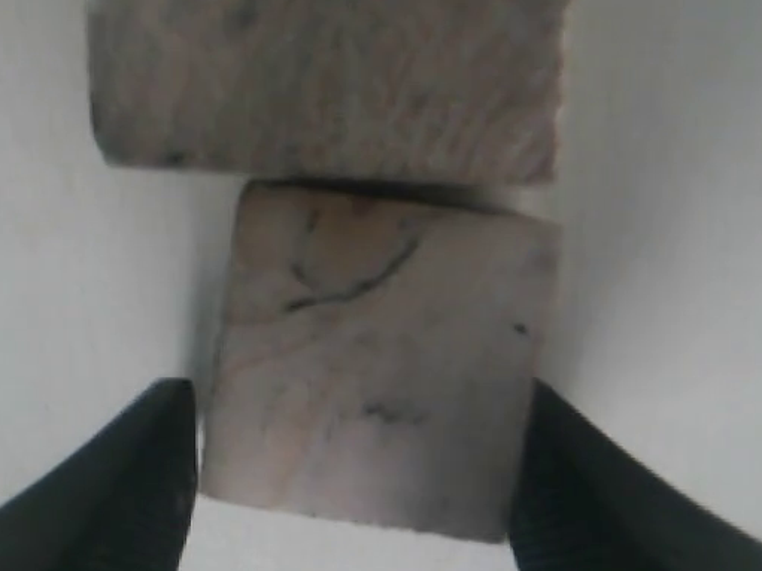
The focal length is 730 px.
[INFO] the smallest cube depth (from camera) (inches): 3.3
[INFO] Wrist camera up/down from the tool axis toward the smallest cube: up
